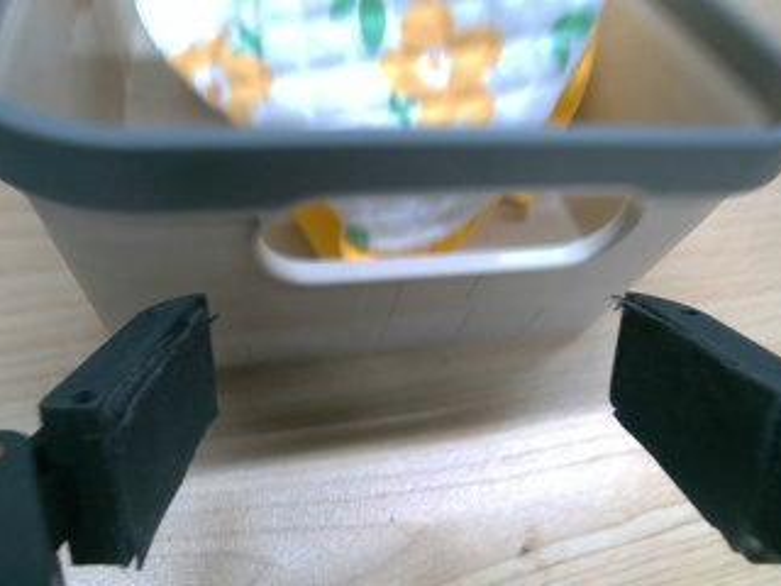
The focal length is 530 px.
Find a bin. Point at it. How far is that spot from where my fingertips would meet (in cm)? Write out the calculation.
Where the fingertips would meet: at (404, 328), depth: about 11.4 cm
Bin: at (162, 189), depth: about 9.0 cm
Forward = object depth - fingertip depth = 9.0 - 11.4 = -2.4 cm
Right of the fingertips: about -4.3 cm
Down from the fingertips: about -2.5 cm
Distance = sqrt(forward^2 + right^2 + down^2) = sqrt((-2.4)^2 + (-4.3)^2 + (-2.5)^2) = 5.5 cm
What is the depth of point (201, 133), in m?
0.087
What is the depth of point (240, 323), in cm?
13.8
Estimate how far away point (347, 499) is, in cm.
14.2
